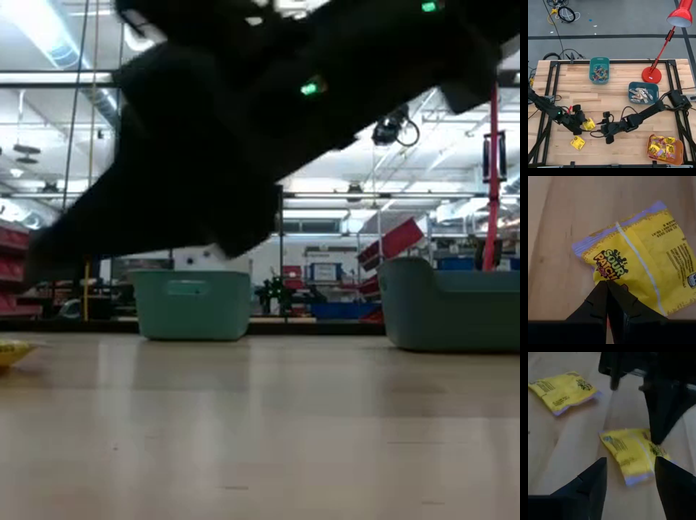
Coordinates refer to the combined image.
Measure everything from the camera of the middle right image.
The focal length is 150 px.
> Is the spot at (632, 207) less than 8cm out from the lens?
Nope
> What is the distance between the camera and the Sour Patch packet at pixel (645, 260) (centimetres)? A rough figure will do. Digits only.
11
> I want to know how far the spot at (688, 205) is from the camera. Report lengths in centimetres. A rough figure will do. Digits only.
14
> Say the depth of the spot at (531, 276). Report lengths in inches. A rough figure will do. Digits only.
4
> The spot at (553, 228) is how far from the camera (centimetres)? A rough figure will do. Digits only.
13
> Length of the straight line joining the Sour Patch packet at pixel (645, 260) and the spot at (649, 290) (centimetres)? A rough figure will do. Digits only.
2
